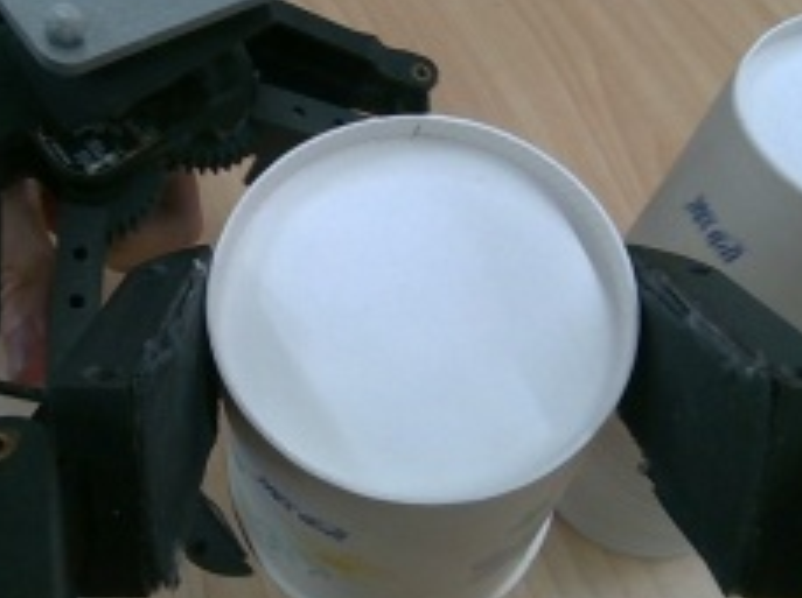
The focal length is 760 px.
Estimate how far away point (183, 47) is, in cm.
14.0
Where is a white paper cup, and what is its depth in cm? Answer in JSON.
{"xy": [425, 302], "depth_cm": 9.1}
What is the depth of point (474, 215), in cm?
9.6
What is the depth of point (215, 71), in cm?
16.5
